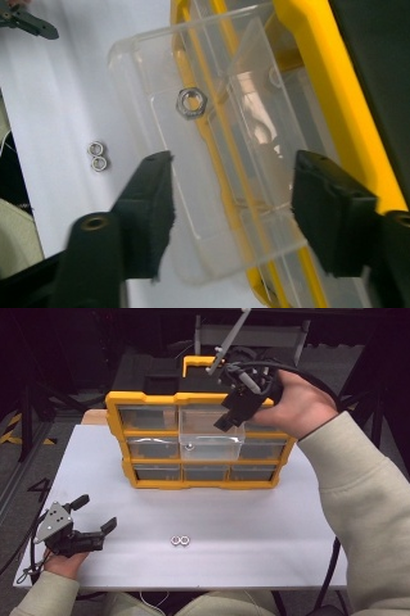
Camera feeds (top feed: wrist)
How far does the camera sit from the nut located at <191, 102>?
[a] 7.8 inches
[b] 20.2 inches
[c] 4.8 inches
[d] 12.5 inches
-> [a] 7.8 inches
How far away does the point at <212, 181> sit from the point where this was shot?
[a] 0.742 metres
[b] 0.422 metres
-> [b] 0.422 metres
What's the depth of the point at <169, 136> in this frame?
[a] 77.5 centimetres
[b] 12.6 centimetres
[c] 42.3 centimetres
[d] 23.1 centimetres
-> [c] 42.3 centimetres
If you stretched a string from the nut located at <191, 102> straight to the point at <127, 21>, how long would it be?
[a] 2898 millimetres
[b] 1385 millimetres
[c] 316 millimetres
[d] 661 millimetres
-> [c] 316 millimetres
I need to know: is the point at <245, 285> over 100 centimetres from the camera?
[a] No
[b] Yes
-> [a] No
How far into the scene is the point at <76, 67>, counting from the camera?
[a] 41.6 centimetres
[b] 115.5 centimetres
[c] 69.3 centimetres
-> [a] 41.6 centimetres
